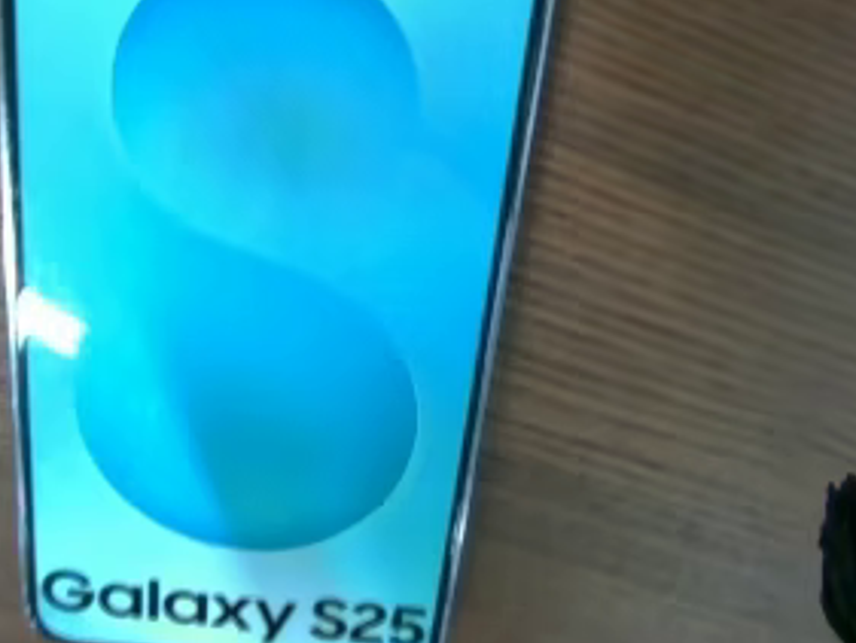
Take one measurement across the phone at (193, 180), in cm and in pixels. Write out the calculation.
Physical size: about 7.2 cm
Edges: (4, 160), (516, 215)
Size in pixels = sqrt((516 - 4)^2 + (215 - 160)^2) = 515 px
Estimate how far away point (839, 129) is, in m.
0.141
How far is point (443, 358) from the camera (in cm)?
14.6
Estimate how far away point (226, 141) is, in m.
0.134
